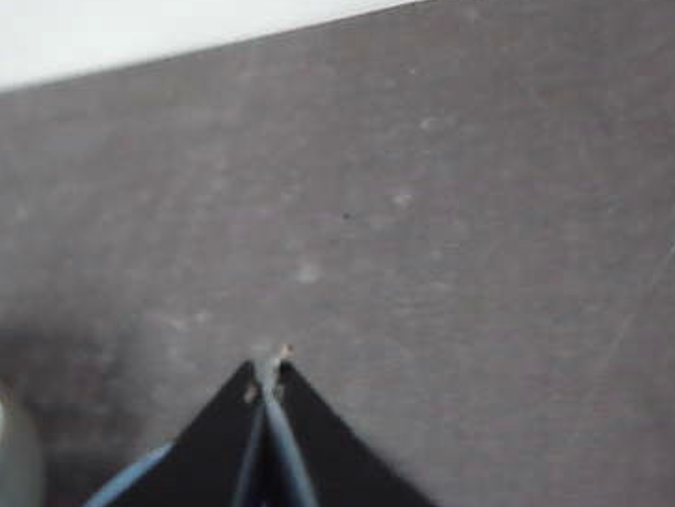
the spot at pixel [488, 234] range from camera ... 53 cm
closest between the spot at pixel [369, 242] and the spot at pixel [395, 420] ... the spot at pixel [395, 420]
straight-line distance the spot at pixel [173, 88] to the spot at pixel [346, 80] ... 17 cm
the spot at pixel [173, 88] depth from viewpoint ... 77 cm
